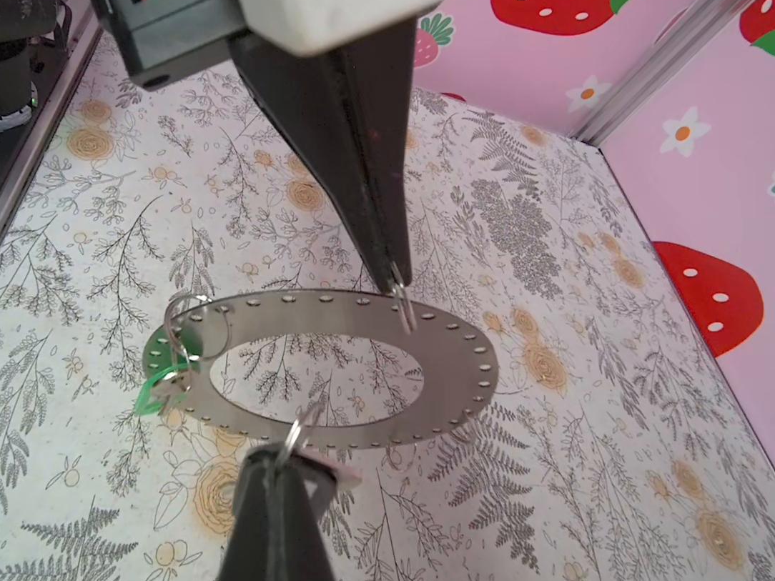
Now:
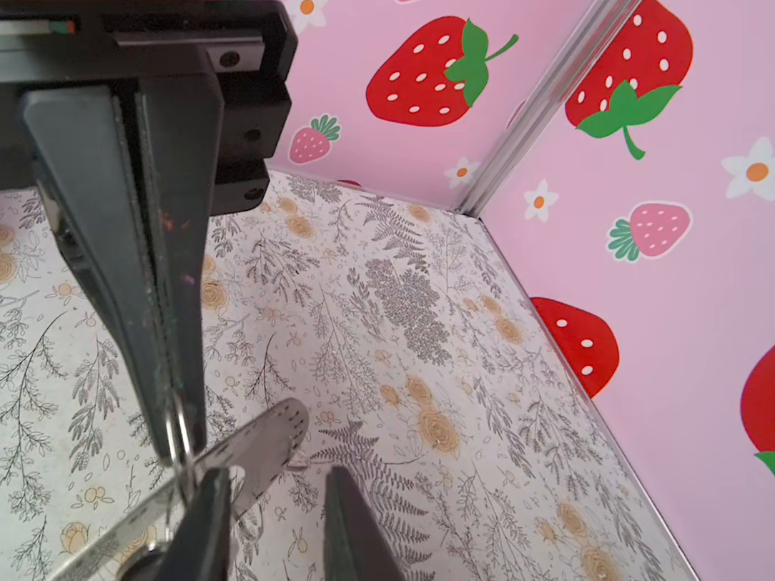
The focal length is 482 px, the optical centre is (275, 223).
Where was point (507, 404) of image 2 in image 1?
[622, 349]
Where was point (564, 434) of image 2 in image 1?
[685, 390]
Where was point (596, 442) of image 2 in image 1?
[721, 404]
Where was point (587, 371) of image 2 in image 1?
[715, 327]
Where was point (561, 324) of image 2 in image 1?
[689, 273]
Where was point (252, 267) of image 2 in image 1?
hidden
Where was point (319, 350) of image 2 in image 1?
[418, 266]
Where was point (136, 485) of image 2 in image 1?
[231, 373]
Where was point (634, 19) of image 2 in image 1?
out of view
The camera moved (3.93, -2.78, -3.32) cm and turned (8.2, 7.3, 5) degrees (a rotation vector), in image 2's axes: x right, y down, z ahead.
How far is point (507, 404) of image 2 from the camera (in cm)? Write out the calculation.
Same point in image 1: (622, 349)
Lens distortion: small, but non-square pixels can throw off triangulation
Estimated depth: about 54.1 cm
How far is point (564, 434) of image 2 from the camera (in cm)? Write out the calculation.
Same point in image 1: (685, 390)
Lens distortion: small, but non-square pixels can throw off triangulation
Estimated depth: about 53.8 cm
